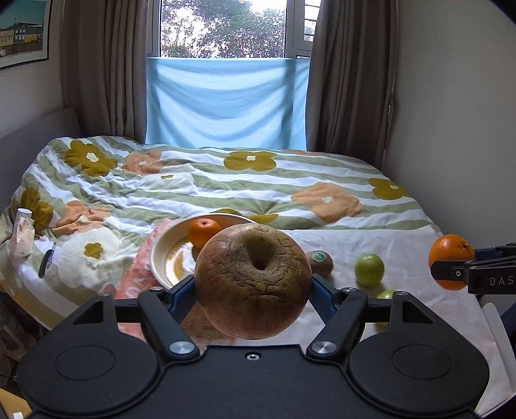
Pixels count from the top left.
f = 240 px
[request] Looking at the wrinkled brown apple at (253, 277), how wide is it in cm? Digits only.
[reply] 6.1
